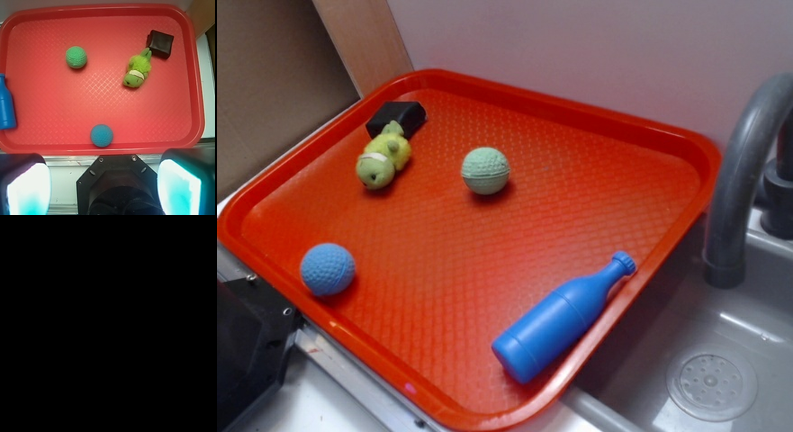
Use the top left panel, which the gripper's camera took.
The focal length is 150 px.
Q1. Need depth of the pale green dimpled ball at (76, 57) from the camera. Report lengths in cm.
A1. I'd say 28.1 cm.

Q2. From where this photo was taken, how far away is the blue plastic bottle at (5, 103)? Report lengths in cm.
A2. 27.8 cm.

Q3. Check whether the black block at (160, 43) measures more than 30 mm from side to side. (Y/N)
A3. Y

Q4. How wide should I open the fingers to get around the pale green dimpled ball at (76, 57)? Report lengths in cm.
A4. Around 4.1 cm across.

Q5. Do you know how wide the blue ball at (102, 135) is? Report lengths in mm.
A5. It measures about 40 mm.

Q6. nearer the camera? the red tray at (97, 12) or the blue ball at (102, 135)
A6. The blue ball.

